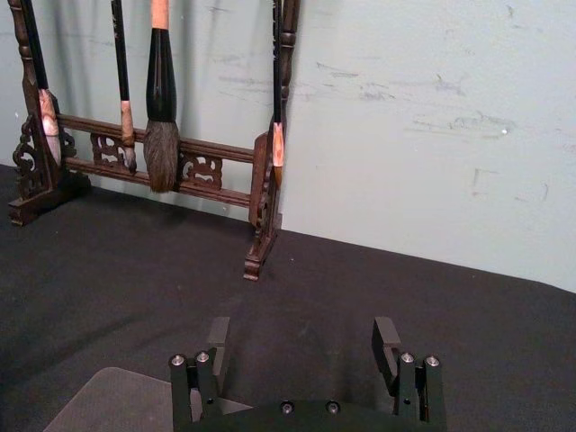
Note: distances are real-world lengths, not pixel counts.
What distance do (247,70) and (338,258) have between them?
209mm

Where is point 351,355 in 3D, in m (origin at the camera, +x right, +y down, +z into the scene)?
(0.048, 0.103, 0.261)

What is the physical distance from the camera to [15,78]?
42.3 cm

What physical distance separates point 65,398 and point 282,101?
254 mm

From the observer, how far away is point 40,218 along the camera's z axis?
0.38m

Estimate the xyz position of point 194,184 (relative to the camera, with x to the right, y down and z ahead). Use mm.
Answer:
(-90, -32, 349)

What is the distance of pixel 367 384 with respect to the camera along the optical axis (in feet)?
0.79

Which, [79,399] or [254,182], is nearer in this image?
[79,399]

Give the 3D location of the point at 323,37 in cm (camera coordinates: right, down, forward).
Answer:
(3.3, -15.9, 31.2)

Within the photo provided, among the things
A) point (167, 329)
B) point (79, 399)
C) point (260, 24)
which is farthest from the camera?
point (260, 24)

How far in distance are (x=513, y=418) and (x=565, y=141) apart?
0.23m

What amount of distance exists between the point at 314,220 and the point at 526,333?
0.718 feet

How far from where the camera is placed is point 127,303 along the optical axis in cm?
28.3

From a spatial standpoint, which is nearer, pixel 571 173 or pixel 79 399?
pixel 79 399

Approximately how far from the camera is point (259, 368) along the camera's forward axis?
0.798ft

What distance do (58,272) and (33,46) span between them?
20.2 centimetres

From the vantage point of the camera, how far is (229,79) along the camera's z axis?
35.1 centimetres

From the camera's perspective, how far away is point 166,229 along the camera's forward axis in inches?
15.09

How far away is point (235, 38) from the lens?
0.33m

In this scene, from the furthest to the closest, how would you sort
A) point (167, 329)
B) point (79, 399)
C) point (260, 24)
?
point (260, 24) → point (167, 329) → point (79, 399)

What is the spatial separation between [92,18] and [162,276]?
0.28 metres

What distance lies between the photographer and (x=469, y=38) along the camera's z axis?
0.29m
